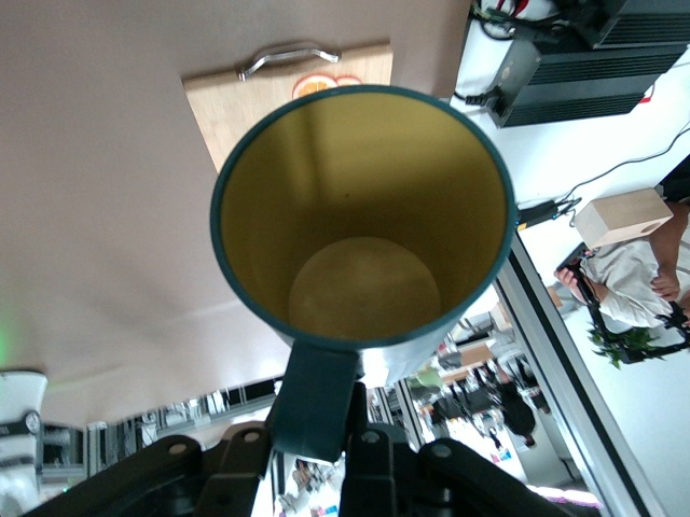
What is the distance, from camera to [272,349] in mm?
1366

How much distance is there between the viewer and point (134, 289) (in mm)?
795

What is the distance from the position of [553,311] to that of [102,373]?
44.46 inches

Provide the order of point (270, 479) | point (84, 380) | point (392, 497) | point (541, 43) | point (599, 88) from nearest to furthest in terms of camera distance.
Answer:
1. point (392, 497)
2. point (270, 479)
3. point (541, 43)
4. point (599, 88)
5. point (84, 380)

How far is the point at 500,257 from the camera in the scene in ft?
0.368

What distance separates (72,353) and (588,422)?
1038mm

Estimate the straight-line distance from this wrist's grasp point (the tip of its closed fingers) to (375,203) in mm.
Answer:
91

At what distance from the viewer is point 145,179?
0.558 m

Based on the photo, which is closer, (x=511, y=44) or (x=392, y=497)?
(x=392, y=497)

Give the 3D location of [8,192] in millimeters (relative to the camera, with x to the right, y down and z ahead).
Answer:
(-420, -87, 511)

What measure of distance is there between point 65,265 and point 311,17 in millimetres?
548

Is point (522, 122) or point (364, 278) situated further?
point (522, 122)

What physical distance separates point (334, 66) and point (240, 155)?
0.401 meters

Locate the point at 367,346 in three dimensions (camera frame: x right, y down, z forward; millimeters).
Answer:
(5, 21, 107)

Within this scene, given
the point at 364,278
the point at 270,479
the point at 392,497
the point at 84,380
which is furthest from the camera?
the point at 84,380

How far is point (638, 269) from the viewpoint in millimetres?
1623

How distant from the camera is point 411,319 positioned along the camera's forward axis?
189 mm

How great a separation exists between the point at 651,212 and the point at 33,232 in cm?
133.2

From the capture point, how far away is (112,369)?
1.121 meters

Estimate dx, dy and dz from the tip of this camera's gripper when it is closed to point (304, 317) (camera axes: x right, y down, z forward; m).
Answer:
(-0.010, -0.037, 0.028)

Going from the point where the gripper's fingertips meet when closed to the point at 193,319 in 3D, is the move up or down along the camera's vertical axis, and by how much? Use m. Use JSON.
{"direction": "down", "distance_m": 0.072}

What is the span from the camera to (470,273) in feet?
0.474

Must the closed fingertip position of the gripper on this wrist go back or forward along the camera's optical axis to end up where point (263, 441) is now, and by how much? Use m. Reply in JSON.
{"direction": "back", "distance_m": 0.049}

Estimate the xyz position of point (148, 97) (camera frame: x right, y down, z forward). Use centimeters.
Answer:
(-22.0, -18.2, 45.6)

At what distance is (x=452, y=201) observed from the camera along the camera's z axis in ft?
0.490

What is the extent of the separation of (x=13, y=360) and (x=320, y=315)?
1.027 metres

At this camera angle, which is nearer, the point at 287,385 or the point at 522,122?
the point at 287,385
